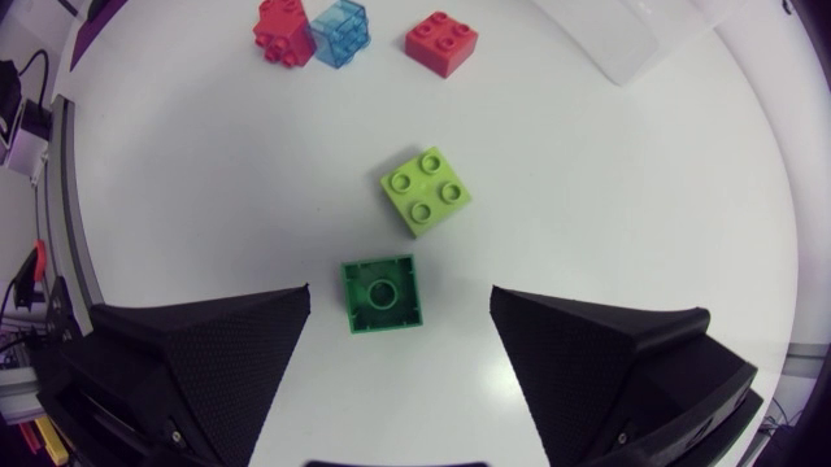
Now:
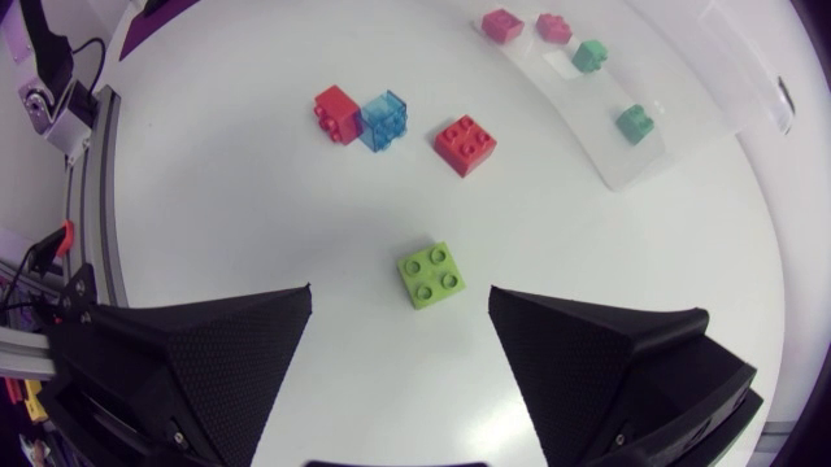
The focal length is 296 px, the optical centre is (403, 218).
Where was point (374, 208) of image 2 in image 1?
[345, 127]
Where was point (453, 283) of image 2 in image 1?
[455, 195]
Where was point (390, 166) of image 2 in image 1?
[357, 81]
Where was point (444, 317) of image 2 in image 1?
[451, 242]
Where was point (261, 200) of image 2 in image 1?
[217, 150]
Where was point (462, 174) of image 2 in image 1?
[444, 75]
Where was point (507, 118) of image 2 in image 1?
[483, 15]
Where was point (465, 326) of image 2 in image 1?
[479, 250]
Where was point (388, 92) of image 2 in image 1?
[342, 1]
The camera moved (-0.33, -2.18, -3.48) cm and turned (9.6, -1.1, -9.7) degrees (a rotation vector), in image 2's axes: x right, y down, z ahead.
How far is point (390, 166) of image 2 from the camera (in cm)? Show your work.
In image 1: (357, 81)
Lens distortion: too large to triangulate
Depth by eye ≈ 21.0 cm
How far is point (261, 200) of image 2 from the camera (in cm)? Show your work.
In image 1: (217, 150)
Lens distortion: too large to triangulate
Depth by eye ≈ 20.2 cm
